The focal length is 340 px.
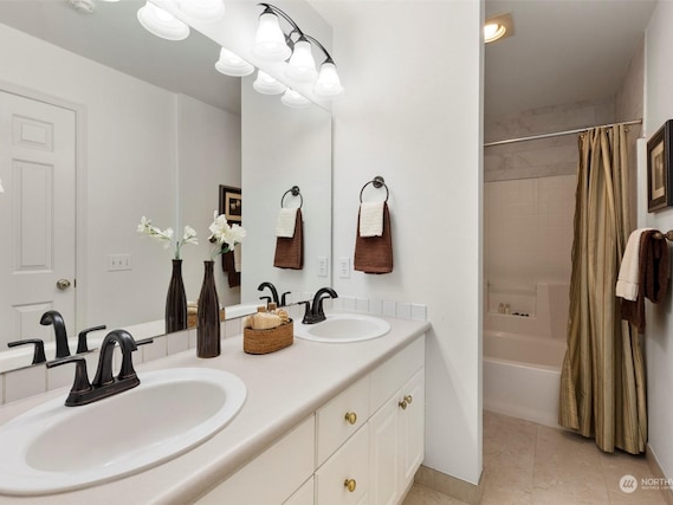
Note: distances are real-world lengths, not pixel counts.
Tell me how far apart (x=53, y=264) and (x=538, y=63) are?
9.68ft

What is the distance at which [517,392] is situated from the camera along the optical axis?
7.78 feet

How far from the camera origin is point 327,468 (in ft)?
3.02

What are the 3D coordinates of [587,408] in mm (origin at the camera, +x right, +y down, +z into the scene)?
(1525, 951, 2091)

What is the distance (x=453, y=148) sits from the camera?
1.62 metres

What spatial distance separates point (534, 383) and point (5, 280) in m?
2.74

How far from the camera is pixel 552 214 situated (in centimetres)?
304

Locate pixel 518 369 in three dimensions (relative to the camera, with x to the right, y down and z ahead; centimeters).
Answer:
(125, 80, 235)

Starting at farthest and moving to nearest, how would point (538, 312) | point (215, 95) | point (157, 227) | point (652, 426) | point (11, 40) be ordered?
point (538, 312) > point (652, 426) > point (215, 95) > point (157, 227) > point (11, 40)

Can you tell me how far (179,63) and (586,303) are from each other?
249cm

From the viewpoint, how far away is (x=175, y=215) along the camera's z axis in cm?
117

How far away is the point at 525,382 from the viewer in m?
2.33

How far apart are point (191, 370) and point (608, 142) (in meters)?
2.56

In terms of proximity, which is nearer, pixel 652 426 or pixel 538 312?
pixel 652 426

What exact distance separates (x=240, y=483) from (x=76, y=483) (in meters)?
0.28

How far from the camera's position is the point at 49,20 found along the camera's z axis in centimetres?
89

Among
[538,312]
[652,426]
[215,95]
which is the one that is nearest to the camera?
[215,95]

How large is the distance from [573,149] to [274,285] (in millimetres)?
2854

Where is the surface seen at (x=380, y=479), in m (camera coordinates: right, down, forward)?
(0.16, 0.81, 1.21)

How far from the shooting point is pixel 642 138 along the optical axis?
80.0 inches

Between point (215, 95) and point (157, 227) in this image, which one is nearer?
point (157, 227)

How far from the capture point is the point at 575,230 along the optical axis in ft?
7.17

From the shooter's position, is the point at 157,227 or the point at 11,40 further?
the point at 157,227
